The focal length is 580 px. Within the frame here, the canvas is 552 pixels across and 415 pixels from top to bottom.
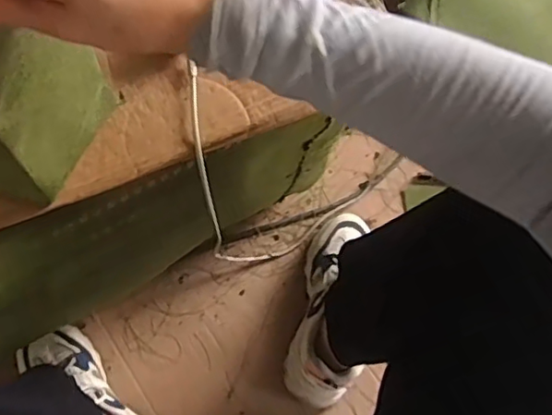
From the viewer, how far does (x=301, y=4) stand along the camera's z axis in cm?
27.5

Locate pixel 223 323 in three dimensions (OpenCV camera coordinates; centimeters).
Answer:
(-7.7, 16.0, 83.4)

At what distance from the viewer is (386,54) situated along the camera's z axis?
276mm

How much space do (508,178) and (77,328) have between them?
0.647m

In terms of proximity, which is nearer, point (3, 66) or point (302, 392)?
point (3, 66)

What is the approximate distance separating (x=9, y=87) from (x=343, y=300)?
0.477m

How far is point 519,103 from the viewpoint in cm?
28.0

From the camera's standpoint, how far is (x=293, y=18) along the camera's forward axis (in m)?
0.272

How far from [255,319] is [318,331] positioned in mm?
118

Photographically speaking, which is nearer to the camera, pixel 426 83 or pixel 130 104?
pixel 426 83

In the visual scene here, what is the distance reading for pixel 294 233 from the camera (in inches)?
34.66

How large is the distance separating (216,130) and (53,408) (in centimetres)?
37.1

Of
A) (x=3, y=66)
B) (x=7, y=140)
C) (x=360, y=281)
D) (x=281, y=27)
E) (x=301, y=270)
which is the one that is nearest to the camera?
(x=281, y=27)

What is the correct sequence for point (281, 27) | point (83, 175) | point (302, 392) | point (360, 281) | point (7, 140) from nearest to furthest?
point (281, 27), point (7, 140), point (83, 175), point (360, 281), point (302, 392)

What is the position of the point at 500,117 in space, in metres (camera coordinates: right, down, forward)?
(0.104, -0.043, 0.283)

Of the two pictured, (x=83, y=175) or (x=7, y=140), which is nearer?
(x=7, y=140)

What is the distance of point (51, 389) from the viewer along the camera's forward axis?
649mm

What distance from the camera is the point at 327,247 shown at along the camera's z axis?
82.7 centimetres

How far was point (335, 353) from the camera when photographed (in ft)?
2.430

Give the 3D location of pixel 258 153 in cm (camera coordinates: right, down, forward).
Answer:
(-2.2, -6.4, 68.0)

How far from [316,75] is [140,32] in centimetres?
8.7

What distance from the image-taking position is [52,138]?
452 mm

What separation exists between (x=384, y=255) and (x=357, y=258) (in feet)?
0.210
